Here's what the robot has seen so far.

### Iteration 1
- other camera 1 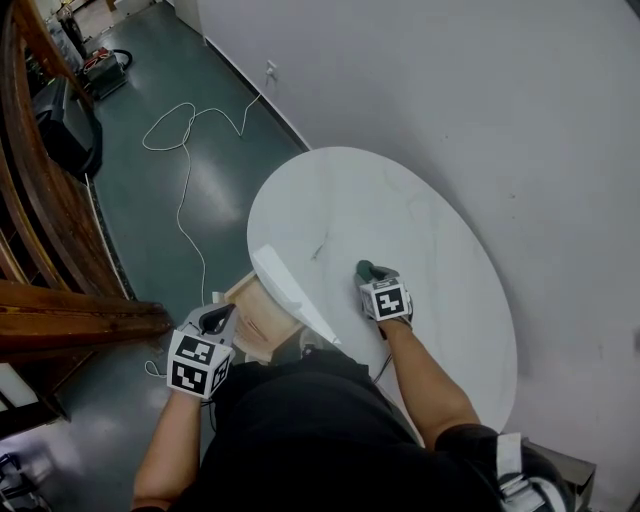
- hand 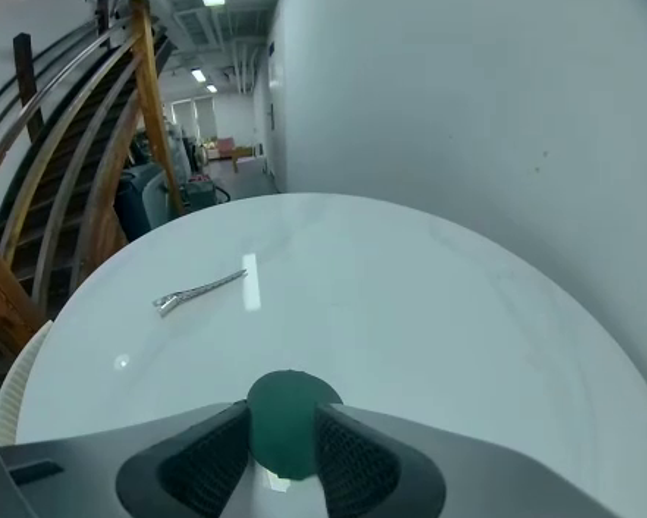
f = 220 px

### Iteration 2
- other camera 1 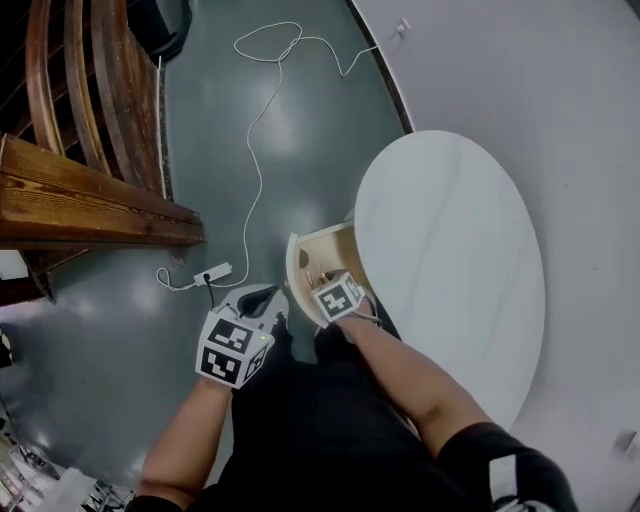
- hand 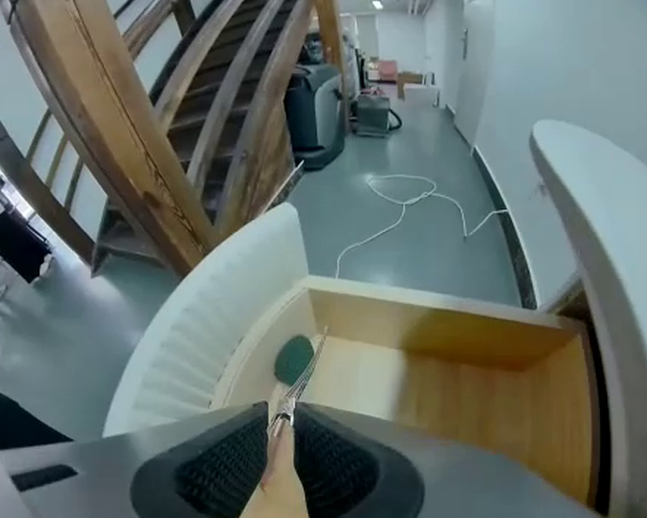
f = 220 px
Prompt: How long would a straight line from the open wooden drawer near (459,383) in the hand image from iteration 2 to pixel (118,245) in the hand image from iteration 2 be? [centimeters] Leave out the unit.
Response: 172.2

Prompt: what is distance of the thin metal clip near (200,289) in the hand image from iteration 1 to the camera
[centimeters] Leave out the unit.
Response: 17.8

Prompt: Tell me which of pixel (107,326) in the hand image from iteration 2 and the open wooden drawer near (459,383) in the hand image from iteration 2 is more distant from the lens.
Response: pixel (107,326) in the hand image from iteration 2

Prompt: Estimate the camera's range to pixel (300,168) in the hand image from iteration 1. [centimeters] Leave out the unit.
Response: 177.7

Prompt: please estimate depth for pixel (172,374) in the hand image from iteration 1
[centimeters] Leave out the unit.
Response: 11.1

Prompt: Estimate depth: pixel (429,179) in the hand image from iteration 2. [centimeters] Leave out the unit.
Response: 153.7

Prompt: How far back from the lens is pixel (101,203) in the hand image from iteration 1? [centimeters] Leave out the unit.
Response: 96.2

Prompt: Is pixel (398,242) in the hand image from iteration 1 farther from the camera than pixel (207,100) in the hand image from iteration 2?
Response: No

